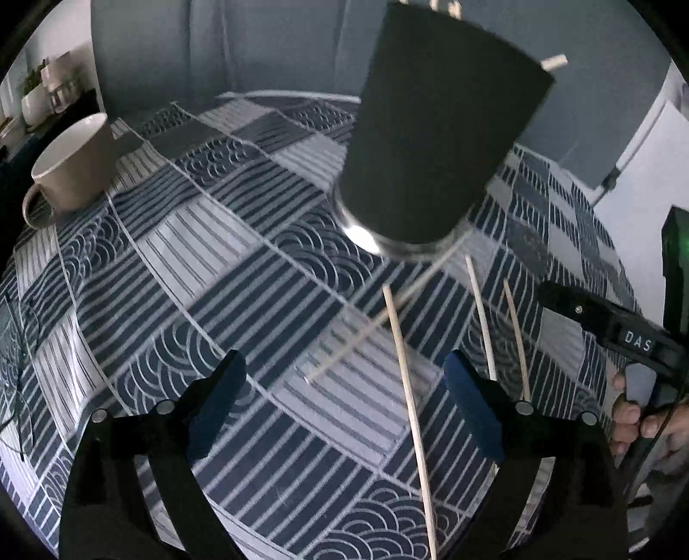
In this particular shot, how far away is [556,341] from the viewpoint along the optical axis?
0.621 ft

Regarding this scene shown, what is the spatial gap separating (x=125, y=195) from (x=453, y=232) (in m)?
0.311

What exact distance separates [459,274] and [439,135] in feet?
0.392

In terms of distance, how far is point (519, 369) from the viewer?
0.169 metres

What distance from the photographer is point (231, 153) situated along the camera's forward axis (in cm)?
22.8

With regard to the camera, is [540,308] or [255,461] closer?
[255,461]

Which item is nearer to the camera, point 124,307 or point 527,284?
point 124,307

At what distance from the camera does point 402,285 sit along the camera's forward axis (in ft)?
0.611

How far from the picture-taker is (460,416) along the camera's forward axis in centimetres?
14.5

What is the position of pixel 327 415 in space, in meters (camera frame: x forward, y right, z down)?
(0.134, -0.008, 0.075)

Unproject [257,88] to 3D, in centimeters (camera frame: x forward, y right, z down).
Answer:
(29.9, -12.5, -28.4)

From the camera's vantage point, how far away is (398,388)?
0.149m

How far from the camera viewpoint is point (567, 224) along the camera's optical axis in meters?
0.311

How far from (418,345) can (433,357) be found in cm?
1.4

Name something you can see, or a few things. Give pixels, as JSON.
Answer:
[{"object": "loop handle", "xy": [27, 202]}, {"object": "grey panelled upholstered backdrop", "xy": [241, 48]}]

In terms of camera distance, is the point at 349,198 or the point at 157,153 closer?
the point at 349,198

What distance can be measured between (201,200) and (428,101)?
0.602 ft

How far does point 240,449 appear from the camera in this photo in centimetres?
11.5
